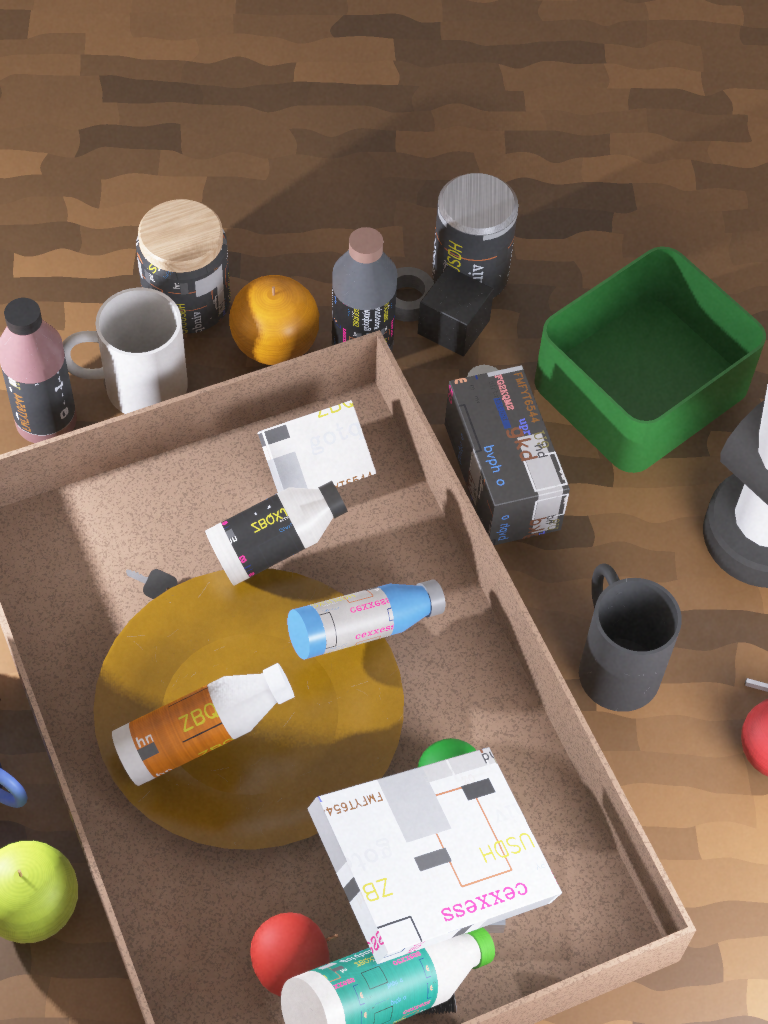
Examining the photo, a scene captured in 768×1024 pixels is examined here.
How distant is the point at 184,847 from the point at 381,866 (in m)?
0.200

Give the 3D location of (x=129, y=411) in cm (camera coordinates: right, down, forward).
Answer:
(-23.2, -9.2, 169.2)

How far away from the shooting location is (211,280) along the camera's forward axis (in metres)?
1.689

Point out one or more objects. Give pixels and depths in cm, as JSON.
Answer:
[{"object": "box", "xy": [318, 449], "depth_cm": 163.1}, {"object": "bottle", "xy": [274, 529], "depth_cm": 154.1}]

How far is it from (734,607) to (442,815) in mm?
366

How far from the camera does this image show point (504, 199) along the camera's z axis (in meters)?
1.701

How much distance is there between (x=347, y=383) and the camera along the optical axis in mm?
1706

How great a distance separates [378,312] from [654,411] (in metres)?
0.274

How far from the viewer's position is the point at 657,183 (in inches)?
73.30

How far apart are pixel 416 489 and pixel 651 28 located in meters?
0.638

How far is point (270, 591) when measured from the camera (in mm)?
1586

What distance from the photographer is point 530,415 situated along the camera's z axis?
5.335 ft

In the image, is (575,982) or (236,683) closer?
(575,982)

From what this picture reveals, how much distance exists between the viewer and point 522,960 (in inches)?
56.82

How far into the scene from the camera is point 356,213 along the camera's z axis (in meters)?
1.830

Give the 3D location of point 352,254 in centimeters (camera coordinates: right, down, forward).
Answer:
(-2.8, -22.5, 161.9)

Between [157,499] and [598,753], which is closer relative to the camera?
[598,753]

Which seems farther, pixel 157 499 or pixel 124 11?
pixel 124 11
